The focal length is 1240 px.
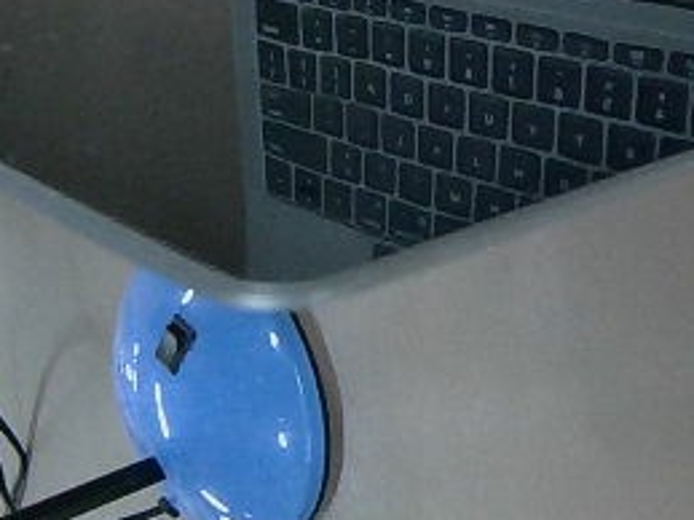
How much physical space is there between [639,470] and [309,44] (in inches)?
7.75

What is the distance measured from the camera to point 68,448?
0.699m

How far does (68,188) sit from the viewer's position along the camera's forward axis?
0.533 feet

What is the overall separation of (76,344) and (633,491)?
14.11 inches

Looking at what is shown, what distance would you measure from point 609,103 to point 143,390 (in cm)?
39.1

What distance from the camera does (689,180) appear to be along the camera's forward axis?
0.340 m

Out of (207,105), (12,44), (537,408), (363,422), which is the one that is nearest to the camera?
(207,105)

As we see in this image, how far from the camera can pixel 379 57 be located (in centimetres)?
23.8

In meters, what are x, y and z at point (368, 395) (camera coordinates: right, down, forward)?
(0.009, 0.052, 0.481)

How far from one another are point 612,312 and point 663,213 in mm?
39

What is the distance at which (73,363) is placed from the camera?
0.669 meters

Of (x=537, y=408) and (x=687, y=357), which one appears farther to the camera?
(x=537, y=408)

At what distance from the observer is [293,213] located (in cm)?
15.3

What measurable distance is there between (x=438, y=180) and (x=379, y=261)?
0.030 m

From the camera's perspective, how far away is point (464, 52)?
24.6cm

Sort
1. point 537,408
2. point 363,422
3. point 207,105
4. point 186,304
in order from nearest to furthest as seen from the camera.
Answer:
1. point 207,105
2. point 537,408
3. point 363,422
4. point 186,304

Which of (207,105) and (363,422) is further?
(363,422)

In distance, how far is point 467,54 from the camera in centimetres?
24.3

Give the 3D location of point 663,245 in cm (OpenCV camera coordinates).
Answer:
(9.2, -0.4, 35.3)

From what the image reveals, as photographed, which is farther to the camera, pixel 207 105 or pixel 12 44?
pixel 12 44

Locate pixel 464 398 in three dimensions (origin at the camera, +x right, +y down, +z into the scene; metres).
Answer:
(0.042, 0.049, 0.438)

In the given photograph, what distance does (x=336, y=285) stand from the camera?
13.3 centimetres

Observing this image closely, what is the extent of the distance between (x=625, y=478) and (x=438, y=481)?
0.092 m
